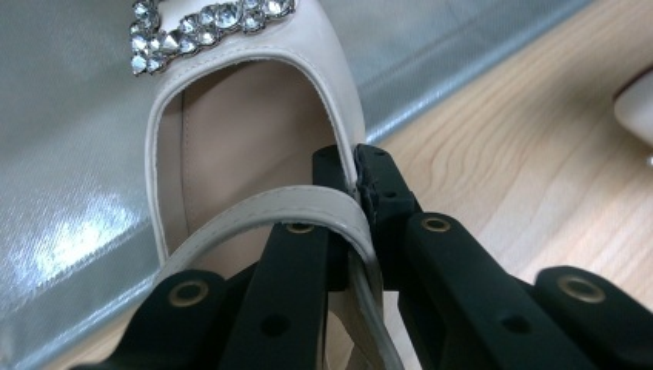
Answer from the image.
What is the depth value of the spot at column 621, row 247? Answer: Approx. 16.0cm.
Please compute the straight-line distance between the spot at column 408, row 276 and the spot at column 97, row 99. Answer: Approx. 16.6cm.
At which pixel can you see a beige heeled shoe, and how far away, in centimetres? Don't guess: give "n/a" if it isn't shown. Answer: column 230, row 131, 15.2cm
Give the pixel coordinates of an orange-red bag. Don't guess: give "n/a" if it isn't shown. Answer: n/a
